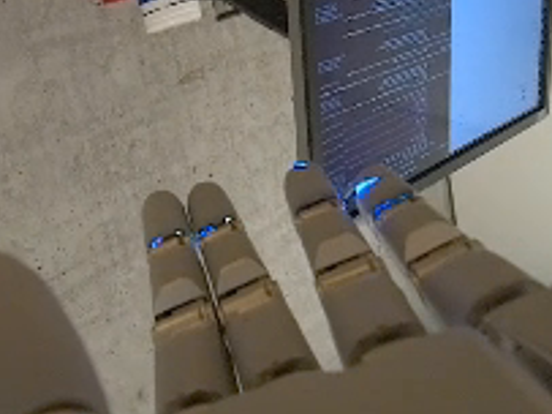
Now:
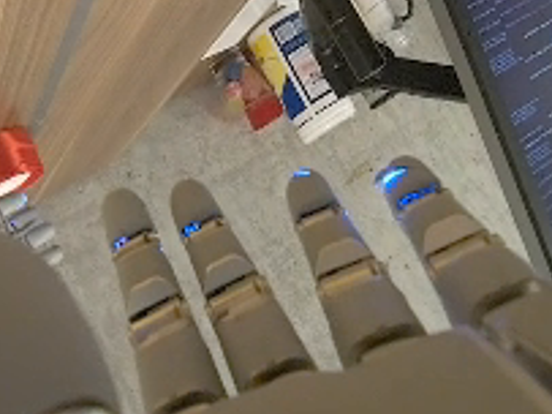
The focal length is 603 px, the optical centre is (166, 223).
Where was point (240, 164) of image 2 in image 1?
[82, 32]
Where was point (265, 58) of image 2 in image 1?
out of view
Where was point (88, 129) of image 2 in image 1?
out of view
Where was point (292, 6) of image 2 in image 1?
out of view
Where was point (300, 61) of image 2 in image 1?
out of view
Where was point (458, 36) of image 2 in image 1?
out of view
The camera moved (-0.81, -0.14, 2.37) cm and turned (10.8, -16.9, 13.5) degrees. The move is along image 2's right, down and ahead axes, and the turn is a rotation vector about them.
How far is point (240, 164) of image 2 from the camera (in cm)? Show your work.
Match in image 1: (82, 32)
Lens distortion: small, but non-square pixels can throw off triangulation
Estimated depth ≈ 124.4 cm
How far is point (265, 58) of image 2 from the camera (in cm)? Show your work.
Match in image 1: out of view, so can't triangulate
Estimated depth ≈ 107.1 cm
